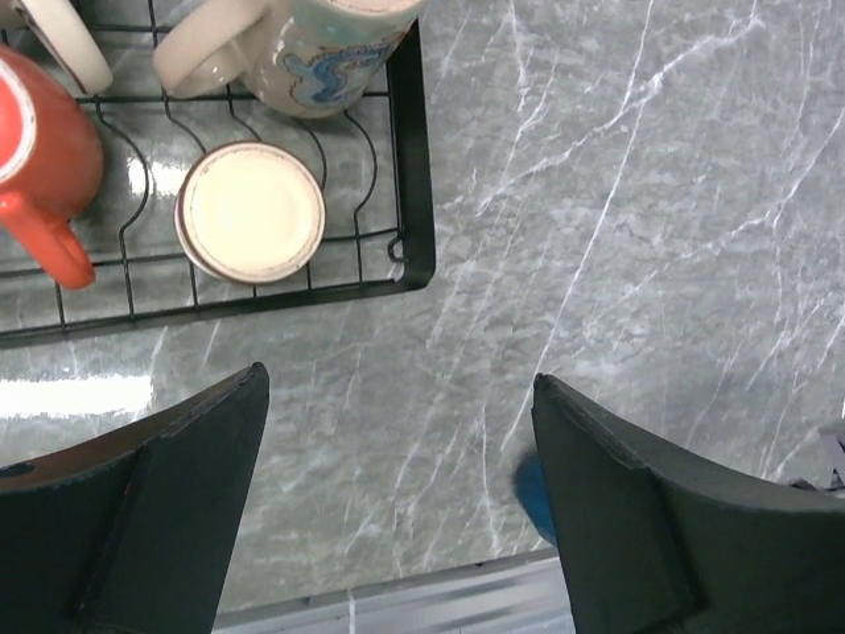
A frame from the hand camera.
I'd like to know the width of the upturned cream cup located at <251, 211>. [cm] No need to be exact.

approximately 7 centimeters

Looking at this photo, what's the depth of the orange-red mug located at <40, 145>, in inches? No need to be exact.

approximately 8 inches

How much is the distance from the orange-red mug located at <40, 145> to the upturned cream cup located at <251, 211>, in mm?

approximately 82 millimeters

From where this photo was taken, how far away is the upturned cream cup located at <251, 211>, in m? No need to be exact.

approximately 0.24 meters

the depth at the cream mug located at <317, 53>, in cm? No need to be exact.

approximately 23 centimeters

